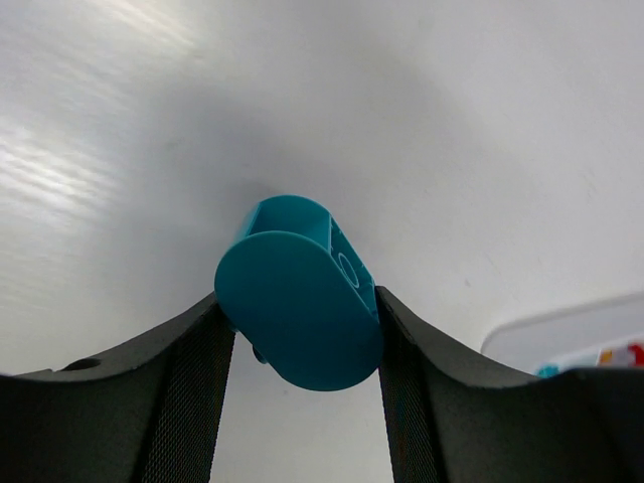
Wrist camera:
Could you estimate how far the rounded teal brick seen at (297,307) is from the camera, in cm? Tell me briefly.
Measured from the camera, the rounded teal brick seen at (297,307) is 11 cm away.
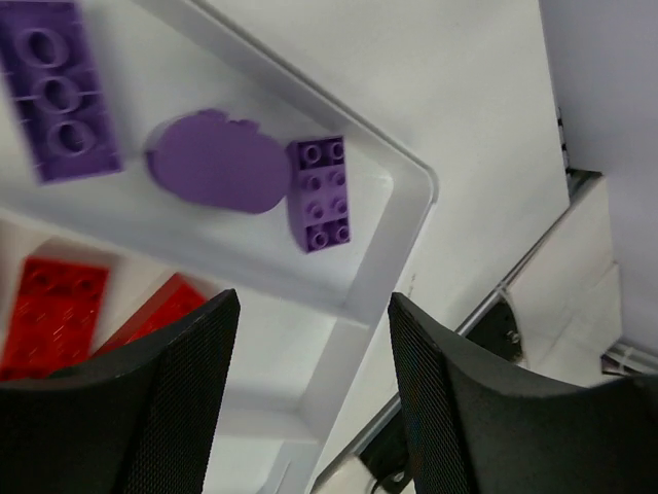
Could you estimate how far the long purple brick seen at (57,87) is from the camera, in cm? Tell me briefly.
Measured from the camera, the long purple brick seen at (57,87) is 15 cm away.
